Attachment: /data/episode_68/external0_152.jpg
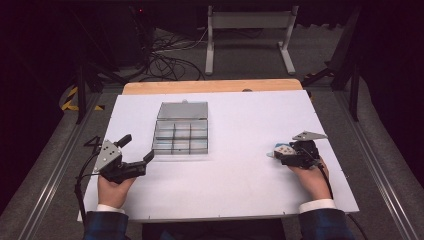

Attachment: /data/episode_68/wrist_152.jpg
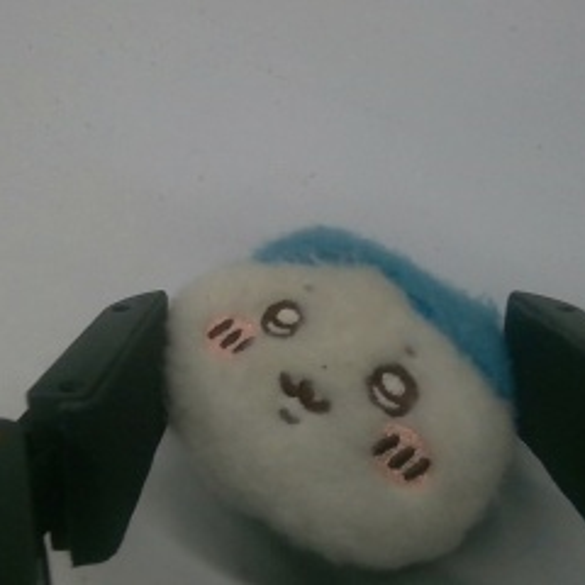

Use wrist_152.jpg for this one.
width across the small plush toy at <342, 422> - 0.058 meters
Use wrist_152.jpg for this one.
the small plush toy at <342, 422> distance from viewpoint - 0.074 meters
